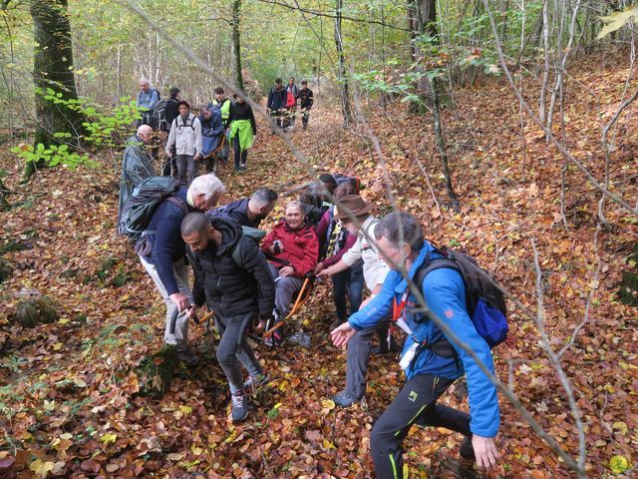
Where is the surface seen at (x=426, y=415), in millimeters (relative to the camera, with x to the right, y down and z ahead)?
(810, 1329, 2982)

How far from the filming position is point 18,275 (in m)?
6.72

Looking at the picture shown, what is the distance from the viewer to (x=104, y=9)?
540 inches

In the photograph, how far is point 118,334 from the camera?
4648mm

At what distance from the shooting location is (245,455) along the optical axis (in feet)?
11.3

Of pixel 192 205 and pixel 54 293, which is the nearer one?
pixel 192 205

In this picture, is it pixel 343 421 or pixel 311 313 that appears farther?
pixel 311 313

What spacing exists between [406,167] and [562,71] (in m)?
4.60

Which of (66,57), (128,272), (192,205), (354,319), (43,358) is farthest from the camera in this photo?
(66,57)

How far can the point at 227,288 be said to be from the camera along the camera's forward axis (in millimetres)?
3518

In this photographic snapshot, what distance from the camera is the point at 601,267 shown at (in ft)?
16.8

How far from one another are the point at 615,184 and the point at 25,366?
26.2 ft

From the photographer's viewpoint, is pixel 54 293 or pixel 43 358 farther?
pixel 54 293

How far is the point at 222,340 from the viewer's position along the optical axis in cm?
361

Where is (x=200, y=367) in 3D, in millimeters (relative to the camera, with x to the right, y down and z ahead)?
(-1293, 1402, 4320)

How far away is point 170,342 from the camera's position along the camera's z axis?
4.16 meters

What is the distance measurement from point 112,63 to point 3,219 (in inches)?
433

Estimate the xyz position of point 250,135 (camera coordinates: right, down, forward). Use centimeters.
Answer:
(-180, -274, 1038)

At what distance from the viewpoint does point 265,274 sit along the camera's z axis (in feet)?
11.5

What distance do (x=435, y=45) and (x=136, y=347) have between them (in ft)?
18.4

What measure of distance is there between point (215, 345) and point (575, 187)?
569 cm

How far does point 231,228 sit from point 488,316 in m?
2.16

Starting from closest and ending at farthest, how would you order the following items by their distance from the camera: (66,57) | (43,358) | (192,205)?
(192,205) → (43,358) → (66,57)
